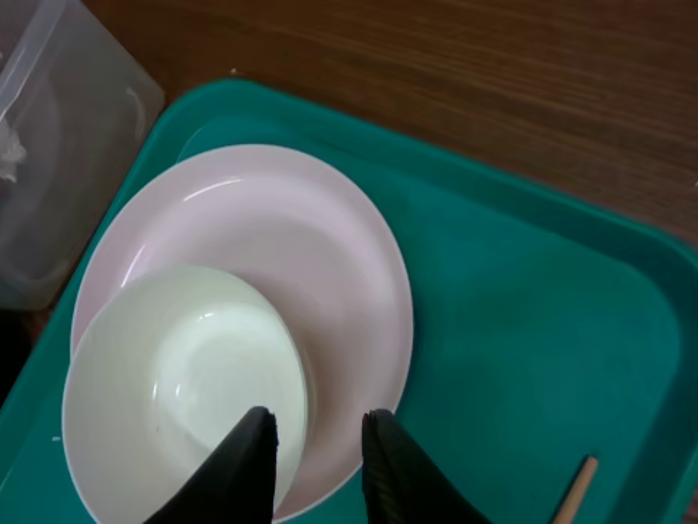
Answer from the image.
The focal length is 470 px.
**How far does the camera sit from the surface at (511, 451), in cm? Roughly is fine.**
Approximately 21 cm

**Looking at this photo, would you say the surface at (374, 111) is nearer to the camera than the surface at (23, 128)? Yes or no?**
No

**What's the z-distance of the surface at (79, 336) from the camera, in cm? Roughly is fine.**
Approximately 25 cm

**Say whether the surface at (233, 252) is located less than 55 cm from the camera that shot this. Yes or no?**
Yes

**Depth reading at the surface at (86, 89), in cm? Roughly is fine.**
Approximately 24 cm

